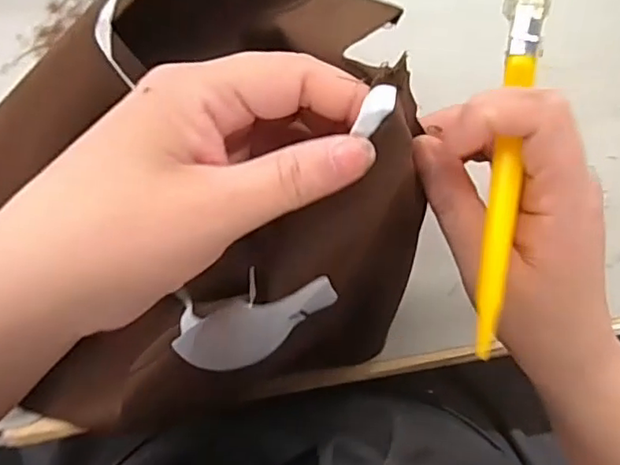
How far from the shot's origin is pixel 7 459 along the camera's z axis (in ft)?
1.853

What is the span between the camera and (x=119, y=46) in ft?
0.915

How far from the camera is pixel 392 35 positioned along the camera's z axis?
0.251 m

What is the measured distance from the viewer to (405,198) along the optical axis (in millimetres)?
230

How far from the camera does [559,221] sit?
0.210 metres

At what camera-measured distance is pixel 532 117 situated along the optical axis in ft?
0.645

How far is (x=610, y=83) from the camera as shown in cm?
37.6

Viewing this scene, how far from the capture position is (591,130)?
0.370 m

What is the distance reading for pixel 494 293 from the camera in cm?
21.3
